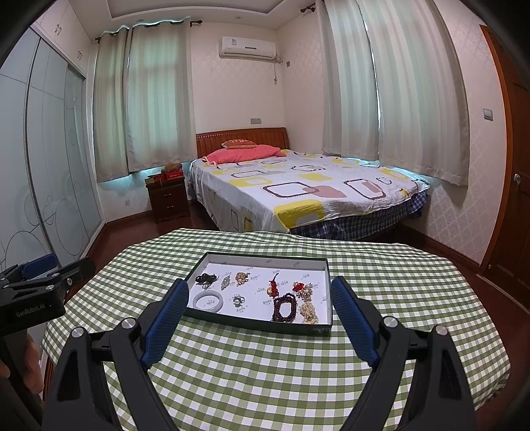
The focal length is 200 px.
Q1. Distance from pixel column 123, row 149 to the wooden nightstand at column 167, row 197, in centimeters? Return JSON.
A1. {"result_cm": 86.1}

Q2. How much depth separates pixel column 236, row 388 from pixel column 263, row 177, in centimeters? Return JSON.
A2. {"result_cm": 98.4}

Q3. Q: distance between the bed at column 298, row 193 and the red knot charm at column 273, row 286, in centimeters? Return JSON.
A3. {"result_cm": 54.6}

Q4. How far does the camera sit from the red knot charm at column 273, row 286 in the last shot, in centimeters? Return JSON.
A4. {"result_cm": 45.0}

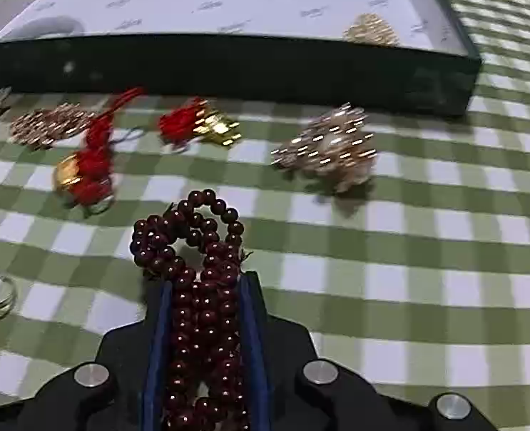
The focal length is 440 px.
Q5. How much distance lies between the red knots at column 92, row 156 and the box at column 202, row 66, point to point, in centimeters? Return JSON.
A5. {"result_cm": 6.6}

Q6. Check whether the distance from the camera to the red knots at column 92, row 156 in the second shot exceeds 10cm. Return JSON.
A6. {"result": true}

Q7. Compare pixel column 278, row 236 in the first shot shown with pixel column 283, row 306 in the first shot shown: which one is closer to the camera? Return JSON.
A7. {"result": "pixel column 283, row 306 in the first shot shown"}

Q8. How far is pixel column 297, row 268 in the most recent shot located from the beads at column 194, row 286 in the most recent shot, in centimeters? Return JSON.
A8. {"result_cm": 4.1}

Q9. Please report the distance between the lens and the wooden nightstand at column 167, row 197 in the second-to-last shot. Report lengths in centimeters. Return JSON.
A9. {"result_cm": 212.3}

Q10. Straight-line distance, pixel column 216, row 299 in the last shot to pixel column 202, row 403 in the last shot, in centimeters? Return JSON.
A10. {"result_cm": 2.8}

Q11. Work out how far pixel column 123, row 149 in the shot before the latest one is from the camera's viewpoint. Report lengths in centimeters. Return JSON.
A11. {"result_cm": 187.5}

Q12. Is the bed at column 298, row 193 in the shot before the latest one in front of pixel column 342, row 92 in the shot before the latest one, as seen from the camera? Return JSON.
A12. {"result": true}

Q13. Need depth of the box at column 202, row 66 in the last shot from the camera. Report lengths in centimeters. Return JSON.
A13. {"result_cm": 19.2}

